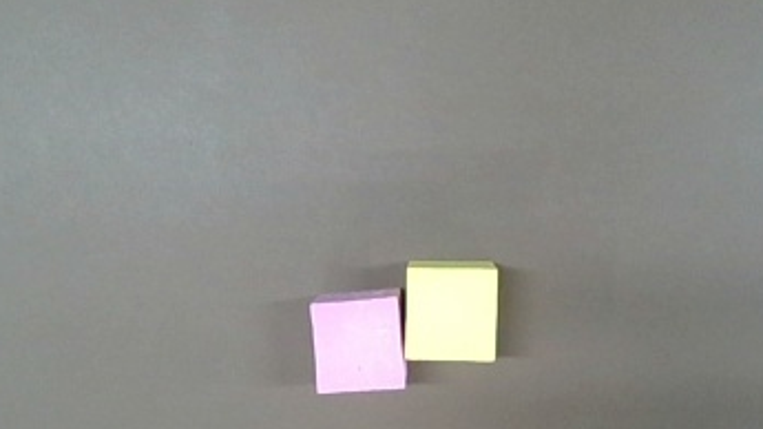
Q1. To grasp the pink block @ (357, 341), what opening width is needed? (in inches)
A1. 2 inches

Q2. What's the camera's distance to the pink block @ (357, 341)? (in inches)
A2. 23 inches

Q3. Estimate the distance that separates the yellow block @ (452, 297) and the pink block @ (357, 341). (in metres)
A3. 0.07 metres

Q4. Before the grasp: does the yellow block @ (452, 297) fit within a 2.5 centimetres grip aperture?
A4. no

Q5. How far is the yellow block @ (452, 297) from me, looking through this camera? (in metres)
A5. 0.57 metres

